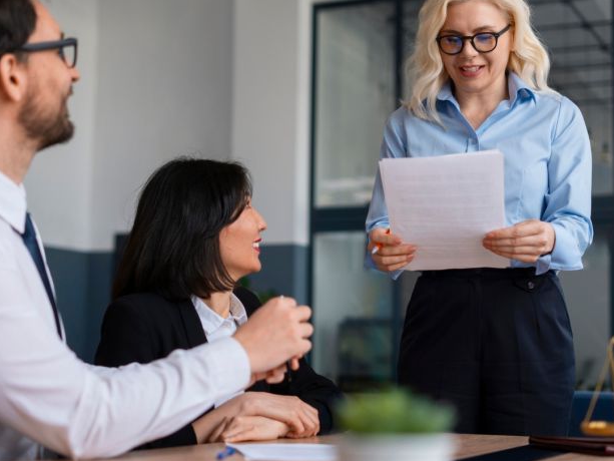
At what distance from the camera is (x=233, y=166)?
261 centimetres

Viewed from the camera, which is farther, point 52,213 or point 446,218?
point 52,213

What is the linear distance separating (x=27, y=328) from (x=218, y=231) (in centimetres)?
110

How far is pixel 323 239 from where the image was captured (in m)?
8.92

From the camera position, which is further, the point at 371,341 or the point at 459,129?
the point at 371,341

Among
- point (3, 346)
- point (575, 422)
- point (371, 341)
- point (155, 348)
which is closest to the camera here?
point (3, 346)

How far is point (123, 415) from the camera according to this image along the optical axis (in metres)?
1.49

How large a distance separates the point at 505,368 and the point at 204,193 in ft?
2.60

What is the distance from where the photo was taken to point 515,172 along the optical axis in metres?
2.64

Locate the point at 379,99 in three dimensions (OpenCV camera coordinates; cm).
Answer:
(59, -108, 896)

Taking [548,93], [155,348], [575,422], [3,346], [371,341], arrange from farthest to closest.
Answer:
[371,341], [575,422], [548,93], [155,348], [3,346]

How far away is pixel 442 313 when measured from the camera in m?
2.53

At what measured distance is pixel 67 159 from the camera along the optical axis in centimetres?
946

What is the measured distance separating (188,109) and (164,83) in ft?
1.17

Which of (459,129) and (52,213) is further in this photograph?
(52,213)

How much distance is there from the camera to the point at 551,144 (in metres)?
2.67

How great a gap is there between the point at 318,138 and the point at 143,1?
2.17m

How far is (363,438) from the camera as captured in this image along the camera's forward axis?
3.23 feet

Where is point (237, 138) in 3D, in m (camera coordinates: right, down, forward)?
(-0.57, -0.76, 8.99)

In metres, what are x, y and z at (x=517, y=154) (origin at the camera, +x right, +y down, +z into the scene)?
(0.51, -0.18, 2.64)

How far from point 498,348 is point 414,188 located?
0.41 metres

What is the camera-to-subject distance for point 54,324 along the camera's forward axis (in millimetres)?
1666

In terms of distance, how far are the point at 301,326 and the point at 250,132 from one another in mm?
7361
